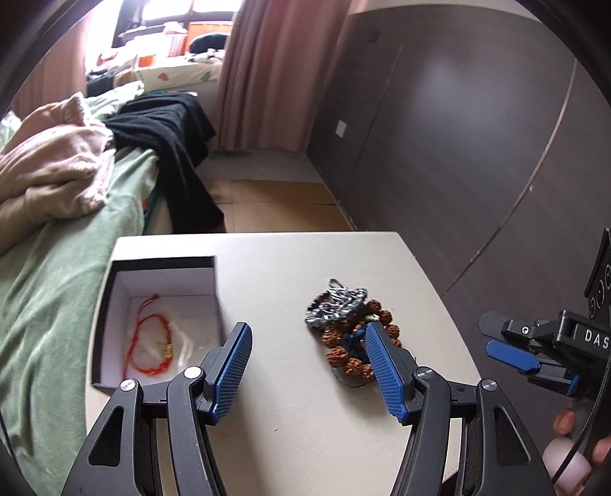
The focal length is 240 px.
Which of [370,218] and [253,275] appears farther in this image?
[370,218]

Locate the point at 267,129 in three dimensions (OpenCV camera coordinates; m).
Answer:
(-0.261, -0.891, 1.340)

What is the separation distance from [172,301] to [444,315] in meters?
0.334

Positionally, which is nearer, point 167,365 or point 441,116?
point 167,365

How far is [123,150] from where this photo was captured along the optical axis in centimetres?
38.6

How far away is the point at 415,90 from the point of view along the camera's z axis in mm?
628

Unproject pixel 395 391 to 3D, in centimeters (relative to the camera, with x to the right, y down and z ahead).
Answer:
(3.2, 4.5, 7.1)

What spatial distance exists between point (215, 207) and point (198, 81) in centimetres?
100.5

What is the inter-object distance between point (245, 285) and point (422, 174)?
0.719 m

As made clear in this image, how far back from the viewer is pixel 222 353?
0.087 m

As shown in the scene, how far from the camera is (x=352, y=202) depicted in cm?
112.3

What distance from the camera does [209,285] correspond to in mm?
213

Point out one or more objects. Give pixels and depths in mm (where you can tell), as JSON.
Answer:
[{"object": "black box", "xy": [160, 316], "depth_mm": 192}, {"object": "black garment", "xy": [168, 133], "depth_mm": 491}, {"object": "green sheet", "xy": [57, 305]}, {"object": "red string bracelet", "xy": [151, 345]}, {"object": "white table", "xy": [290, 419], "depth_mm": 167}, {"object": "pink blanket", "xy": [53, 172]}]

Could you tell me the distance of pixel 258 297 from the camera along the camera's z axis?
244mm

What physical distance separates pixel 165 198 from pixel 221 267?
49.4cm

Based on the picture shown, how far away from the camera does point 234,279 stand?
0.251 m

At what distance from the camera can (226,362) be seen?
0.272ft

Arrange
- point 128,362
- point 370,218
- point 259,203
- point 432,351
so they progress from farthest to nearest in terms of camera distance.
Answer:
point 259,203, point 370,218, point 432,351, point 128,362
